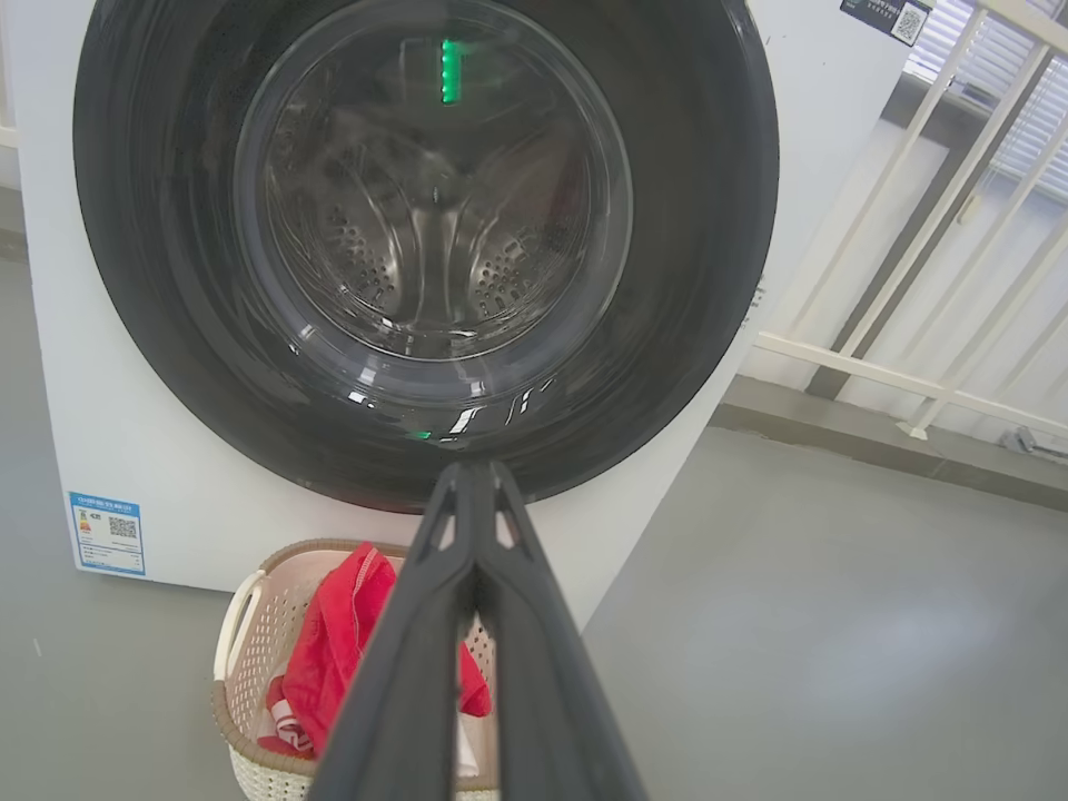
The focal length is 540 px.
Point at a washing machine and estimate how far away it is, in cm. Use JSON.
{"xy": [422, 220], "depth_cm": 45.2}
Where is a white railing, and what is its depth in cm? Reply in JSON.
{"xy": [936, 385], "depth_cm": 149.4}
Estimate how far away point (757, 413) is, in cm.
144.6
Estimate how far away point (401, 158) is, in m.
0.422
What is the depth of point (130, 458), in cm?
51.1
